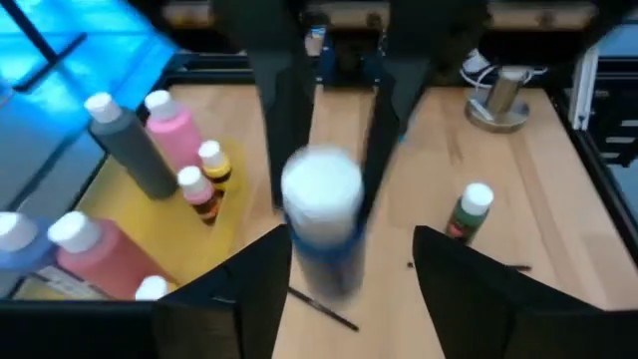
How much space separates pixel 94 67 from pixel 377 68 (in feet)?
8.46

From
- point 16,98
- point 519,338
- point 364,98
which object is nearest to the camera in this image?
point 519,338

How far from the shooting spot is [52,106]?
2.08 meters

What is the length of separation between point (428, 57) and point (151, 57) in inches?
110.44

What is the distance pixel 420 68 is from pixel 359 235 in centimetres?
6.2

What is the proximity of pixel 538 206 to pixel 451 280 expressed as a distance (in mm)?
432

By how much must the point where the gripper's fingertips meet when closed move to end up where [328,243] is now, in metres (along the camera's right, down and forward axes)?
(-0.008, 0.002, 0.003)

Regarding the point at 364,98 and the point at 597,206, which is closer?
the point at 597,206

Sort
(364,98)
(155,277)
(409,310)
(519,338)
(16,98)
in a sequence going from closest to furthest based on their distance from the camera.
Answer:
(519,338), (155,277), (409,310), (364,98), (16,98)

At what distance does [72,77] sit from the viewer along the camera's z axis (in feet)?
7.51

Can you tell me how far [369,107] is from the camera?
57.5cm

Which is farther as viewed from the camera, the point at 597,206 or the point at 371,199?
the point at 597,206

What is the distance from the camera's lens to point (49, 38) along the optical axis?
2.64 m

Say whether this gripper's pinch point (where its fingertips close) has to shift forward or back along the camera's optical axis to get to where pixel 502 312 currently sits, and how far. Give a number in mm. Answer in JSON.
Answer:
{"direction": "back", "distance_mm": 48}

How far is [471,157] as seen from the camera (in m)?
0.49

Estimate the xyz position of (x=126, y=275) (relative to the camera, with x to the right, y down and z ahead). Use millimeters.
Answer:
(-176, 83, 287)

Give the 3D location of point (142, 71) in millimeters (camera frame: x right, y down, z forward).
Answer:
(-1292, -800, 2297)

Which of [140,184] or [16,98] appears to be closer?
[140,184]

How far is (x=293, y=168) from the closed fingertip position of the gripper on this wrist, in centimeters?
3.1

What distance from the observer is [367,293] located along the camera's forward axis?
1.213 ft

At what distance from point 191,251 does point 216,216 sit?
6.4cm

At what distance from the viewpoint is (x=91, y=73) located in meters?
2.31

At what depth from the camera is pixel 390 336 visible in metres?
0.34

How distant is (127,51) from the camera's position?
247.8cm

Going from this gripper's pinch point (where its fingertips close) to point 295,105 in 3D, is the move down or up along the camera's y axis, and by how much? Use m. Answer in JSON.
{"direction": "up", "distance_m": 0.048}

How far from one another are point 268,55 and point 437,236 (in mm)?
85

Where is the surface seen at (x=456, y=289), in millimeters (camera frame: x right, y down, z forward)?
(32, 26, 78)
